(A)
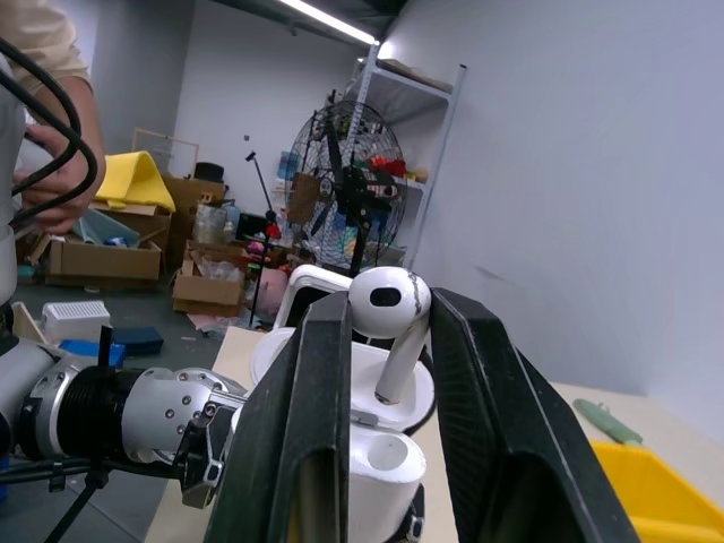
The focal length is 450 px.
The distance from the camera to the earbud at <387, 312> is 0.098 m.
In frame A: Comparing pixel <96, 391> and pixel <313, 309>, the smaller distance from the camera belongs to pixel <313, 309>.
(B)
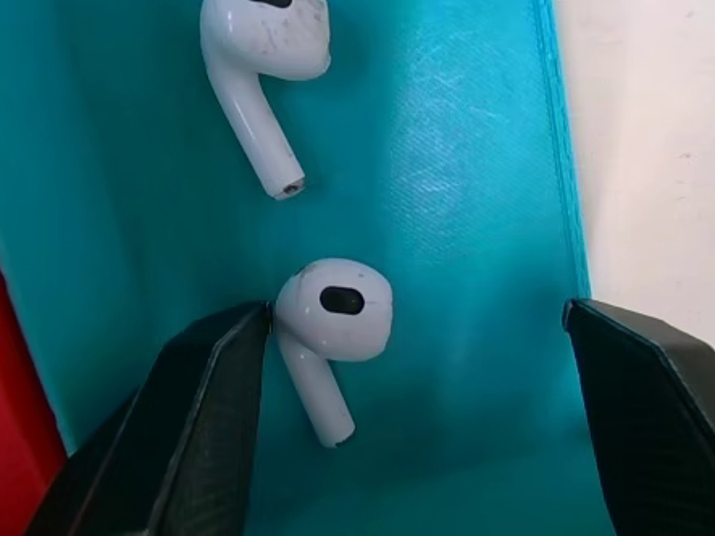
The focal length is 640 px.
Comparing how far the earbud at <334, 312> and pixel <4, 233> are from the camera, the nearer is pixel <4, 233>.
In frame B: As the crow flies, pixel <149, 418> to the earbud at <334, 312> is 0.037 m.
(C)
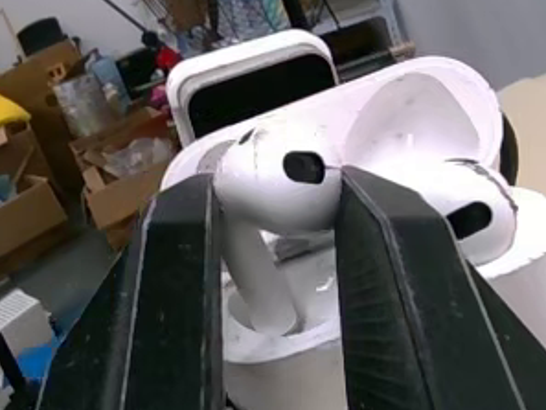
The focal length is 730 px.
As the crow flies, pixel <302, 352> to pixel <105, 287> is 0.048 m.
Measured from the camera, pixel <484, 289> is 0.072 m away.
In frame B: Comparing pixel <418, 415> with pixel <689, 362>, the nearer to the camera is pixel <689, 362>.
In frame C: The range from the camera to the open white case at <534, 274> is 0.115 m.
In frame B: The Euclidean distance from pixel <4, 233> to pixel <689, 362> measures 0.079 m.
